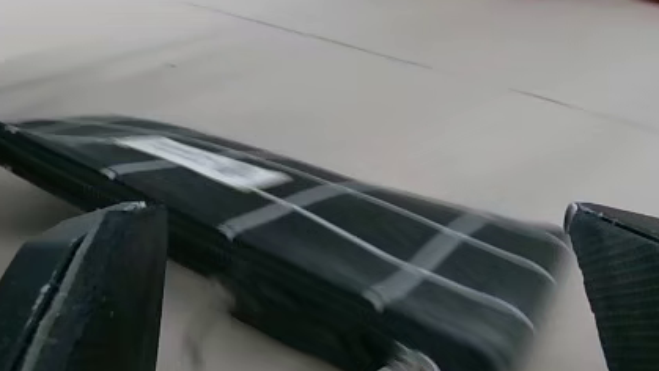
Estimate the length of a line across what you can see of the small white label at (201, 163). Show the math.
Physical size: about 5.7 cm
Edge pixels: (117, 138), (273, 185)
Apparent size = sqrt((273 - 117)^2 + (185 - 138)^2) = 163 px
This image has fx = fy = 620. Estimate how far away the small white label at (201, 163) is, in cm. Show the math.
Depth = focal length * physical size / apparent size = 620 * 5.7 / 163 = 21.7 cm
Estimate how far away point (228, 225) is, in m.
0.17
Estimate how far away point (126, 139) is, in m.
0.21
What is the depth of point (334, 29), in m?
0.44
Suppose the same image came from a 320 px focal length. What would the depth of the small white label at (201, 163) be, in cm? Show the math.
Depth = focal length * physical size / apparent size = 320 * 5.7 / 163 = 11.2 cm
